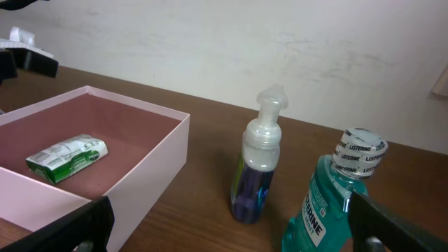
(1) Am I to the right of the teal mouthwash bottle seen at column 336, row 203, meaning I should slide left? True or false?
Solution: False
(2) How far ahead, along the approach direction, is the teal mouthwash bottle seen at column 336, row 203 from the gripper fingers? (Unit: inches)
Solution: 2.6 inches
